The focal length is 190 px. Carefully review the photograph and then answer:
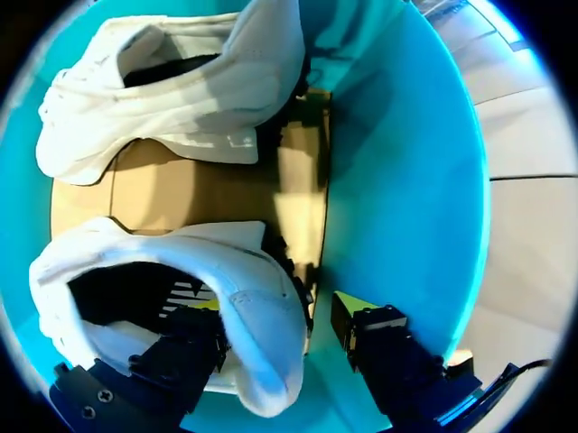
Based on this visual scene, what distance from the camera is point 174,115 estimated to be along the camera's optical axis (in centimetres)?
7.4

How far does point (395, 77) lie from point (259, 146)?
0.107 metres

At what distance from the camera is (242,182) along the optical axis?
15.3 centimetres

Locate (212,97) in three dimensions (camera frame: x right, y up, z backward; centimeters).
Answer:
(-3.5, 5.8, -7.1)

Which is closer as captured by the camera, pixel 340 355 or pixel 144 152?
pixel 340 355

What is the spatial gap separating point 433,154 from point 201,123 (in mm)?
117

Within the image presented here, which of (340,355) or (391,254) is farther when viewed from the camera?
(340,355)

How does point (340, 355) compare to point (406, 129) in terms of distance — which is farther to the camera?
point (340, 355)

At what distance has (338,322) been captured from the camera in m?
0.094

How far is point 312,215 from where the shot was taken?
166 millimetres

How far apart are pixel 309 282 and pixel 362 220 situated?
82 millimetres

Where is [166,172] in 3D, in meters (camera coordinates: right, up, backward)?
(-0.105, 0.042, -0.138)

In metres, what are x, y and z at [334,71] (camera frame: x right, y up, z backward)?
(0.043, 0.136, -0.130)

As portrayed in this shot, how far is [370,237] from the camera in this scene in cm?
10.4

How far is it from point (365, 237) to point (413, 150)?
2.34 inches

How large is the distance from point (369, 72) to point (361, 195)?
9.2 cm

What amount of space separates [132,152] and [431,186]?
224 mm

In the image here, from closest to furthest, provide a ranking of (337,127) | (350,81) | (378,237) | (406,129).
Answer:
(406,129) < (378,237) < (350,81) < (337,127)

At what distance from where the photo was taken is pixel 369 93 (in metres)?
0.100

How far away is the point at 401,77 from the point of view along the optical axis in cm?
6.8

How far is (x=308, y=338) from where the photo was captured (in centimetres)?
16.8

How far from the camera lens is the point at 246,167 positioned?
0.153 meters

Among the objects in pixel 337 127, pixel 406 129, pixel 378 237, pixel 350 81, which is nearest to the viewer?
pixel 406 129
